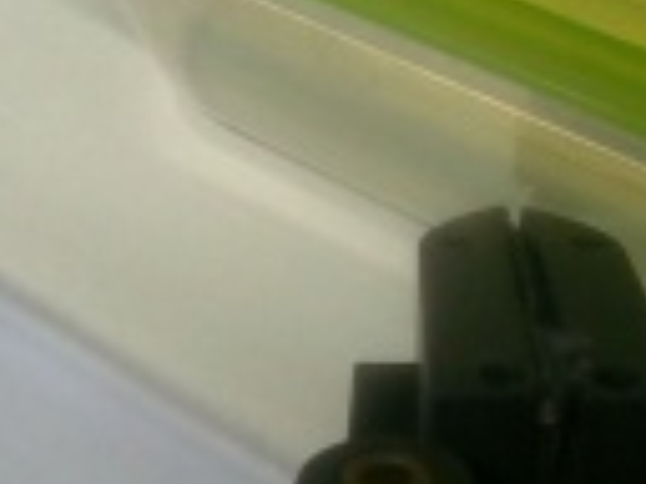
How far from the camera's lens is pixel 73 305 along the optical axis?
131mm

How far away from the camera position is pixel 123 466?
5.26 inches

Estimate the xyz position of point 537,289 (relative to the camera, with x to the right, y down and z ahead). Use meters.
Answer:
(0.018, 0.004, 0.090)

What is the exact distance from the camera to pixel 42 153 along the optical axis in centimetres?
14.3

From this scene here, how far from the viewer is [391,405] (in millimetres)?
87

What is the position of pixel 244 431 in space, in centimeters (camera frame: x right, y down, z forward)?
(-0.8, 2.1, 12.0)

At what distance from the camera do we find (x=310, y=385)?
12.1 centimetres

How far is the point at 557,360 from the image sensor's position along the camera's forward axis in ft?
0.261

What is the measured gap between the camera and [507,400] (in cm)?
7.5

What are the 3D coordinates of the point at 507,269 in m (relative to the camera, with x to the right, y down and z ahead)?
(0.016, 0.002, 0.092)

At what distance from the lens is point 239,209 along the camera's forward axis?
135 millimetres

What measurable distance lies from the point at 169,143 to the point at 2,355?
0.035 meters

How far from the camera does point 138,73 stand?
148 millimetres
